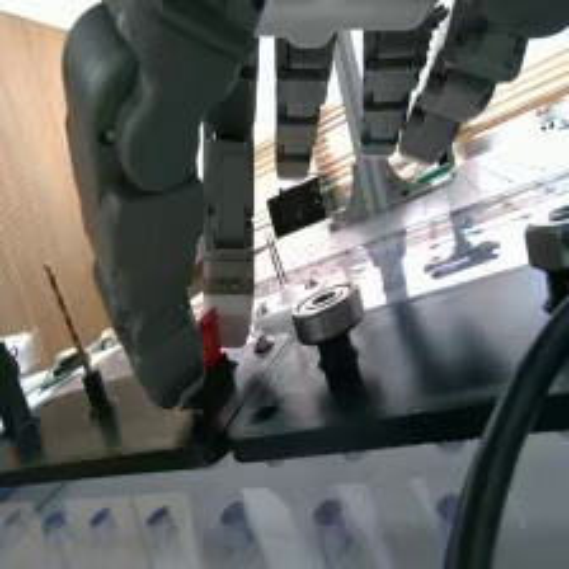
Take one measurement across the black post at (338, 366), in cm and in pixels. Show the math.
Physical size ≈ 1.1 cm
Opposite edges: (321, 370), (356, 363)
Size in pixels = √((356 - 321)² + (370 - 363)²) = 36 px
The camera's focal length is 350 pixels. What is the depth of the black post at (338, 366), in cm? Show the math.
Depth = focal length × physical size / size in pixels = 350 × 1.1 / 36 = 10.7 cm
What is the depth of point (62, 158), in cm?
241.8
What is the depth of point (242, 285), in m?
0.16
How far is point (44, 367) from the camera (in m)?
2.22
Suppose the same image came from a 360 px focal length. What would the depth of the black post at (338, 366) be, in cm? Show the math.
Depth = focal length × physical size / size in pixels = 360 × 1.1 / 36 = 11.0 cm
